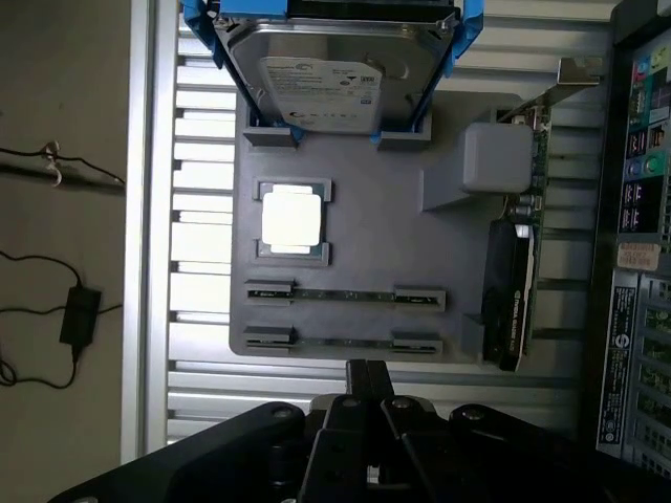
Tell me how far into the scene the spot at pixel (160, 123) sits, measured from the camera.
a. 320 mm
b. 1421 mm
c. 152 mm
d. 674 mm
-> a. 320 mm
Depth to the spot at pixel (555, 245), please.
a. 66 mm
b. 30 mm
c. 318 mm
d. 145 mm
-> c. 318 mm
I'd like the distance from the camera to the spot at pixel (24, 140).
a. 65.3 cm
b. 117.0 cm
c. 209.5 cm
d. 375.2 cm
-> b. 117.0 cm
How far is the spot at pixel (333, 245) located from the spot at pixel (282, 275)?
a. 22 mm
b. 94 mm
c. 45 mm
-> c. 45 mm
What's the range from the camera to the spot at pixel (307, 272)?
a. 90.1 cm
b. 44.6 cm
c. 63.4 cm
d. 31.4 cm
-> d. 31.4 cm
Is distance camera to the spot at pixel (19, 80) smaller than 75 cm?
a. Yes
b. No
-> b. No
